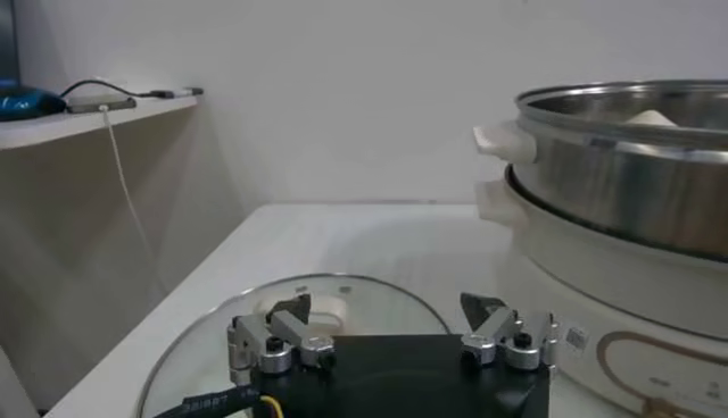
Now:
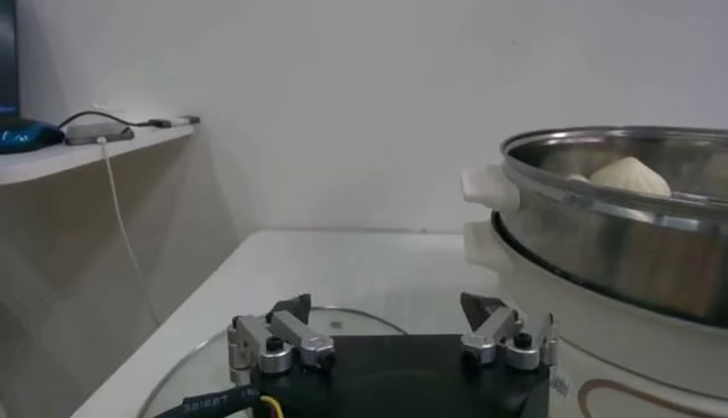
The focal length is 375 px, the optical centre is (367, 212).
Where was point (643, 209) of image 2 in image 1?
[670, 145]
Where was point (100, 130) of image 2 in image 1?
[102, 98]
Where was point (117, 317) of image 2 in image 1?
[127, 293]
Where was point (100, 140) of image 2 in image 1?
[102, 108]
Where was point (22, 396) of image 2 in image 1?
[39, 372]
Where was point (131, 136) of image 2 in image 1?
[133, 105]
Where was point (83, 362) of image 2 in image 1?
[96, 339]
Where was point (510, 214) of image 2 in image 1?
[525, 166]
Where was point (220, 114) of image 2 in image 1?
[223, 84]
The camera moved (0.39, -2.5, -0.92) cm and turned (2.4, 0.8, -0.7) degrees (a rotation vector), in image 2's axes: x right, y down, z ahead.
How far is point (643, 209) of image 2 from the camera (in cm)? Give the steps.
In image 1: (670, 145)
Lens distortion: small
With the camera's turn undone = (670, 145) rotated by (-2.4, -0.8, 0.7) degrees = (660, 165)
Shift in y = 165 - 209 = -44 px
Pixels from centre = 165 - 212 = -47 px
Depth = (focal length * move down - pixels from centre * move ahead) / shift = (375 * (-2.5) - (-47) * (-0.92)) / (-44) = (-937.5 - 43.24) / (-44) = -980.74 / (-44) = 22.3 cm
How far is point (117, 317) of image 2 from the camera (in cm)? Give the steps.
In image 1: (127, 293)
Lens distortion: small
With the camera's turn undone = (127, 293) rotated by (-2.4, -0.8, 0.7) degrees = (116, 307)
Shift in y = 307 - 317 = -10 px
Pixels from centre = 307 - 212 = 95 px
Depth = (focal length * move down - pixels from centre * move ahead) / shift = (375 * (-2.5) - 95 * (-0.92)) / (-10) = (-937.5 - (-87.4)) / (-10) = -850.1 / (-10) = 85.0 cm
